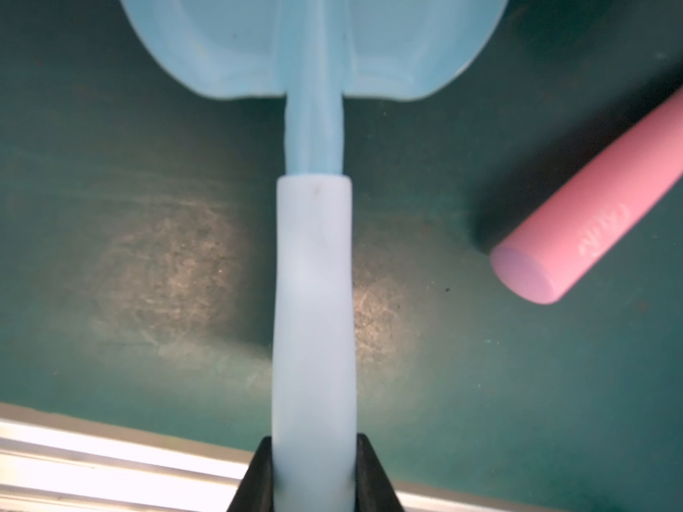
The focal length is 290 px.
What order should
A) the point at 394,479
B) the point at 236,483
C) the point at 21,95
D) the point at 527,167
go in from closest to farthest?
the point at 21,95, the point at 527,167, the point at 236,483, the point at 394,479

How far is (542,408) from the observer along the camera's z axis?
0.18 meters

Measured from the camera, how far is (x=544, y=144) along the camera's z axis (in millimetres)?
121

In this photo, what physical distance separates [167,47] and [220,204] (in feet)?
0.15

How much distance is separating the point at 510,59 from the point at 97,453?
237 millimetres

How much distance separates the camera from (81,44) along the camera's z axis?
8.0cm

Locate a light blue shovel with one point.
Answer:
(313, 265)

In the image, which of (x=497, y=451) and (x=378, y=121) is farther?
(x=497, y=451)

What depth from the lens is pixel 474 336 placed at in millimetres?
149

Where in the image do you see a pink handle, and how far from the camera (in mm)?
[600,212], 109 mm

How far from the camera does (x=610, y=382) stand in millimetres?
181

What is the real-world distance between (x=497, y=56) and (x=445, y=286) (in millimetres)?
82

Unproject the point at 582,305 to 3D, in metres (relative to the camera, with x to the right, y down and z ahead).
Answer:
(0.120, 0.024, 0.155)

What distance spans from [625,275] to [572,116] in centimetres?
8.5

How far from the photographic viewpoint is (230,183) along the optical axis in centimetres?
10.2

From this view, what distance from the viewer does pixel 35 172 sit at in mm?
87

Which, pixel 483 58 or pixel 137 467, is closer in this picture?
pixel 483 58

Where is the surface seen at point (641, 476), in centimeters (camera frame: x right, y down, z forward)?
(22.0, 15.3, 22.6)

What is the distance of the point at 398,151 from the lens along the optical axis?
11.1cm
